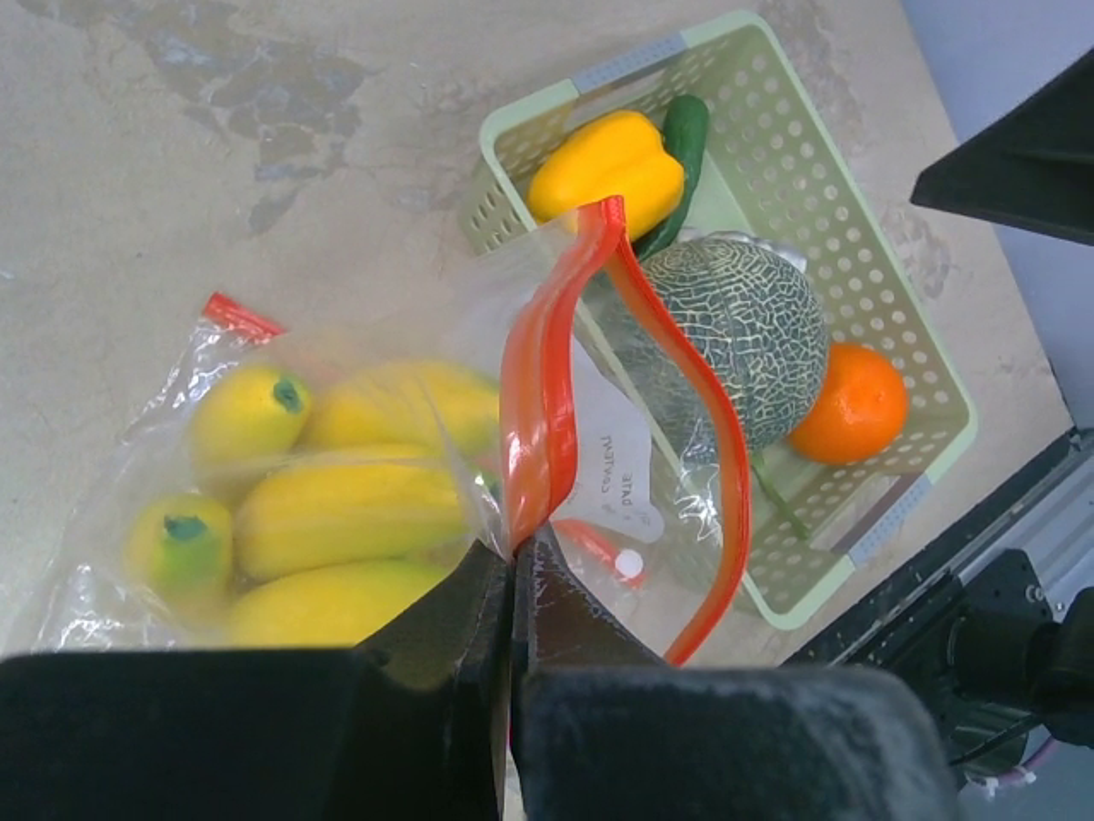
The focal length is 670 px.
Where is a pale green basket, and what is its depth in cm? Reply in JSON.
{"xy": [776, 180], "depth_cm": 43.0}
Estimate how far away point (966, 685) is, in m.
0.465
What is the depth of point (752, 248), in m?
0.331
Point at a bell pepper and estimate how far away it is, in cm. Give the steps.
Position in the image: (612, 154)
Edges: (568, 139), (645, 233)
Apparent span = √((645 - 568)² + (233 - 139)²) = 122 px
True span ≈ 6.5 cm
Distance from the camera = focal length × true span / apparent span = 670 × 6.5 / 122 = 35.7 cm
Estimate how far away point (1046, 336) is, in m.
0.617
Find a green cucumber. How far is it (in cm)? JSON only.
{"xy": [686, 127], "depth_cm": 41.6}
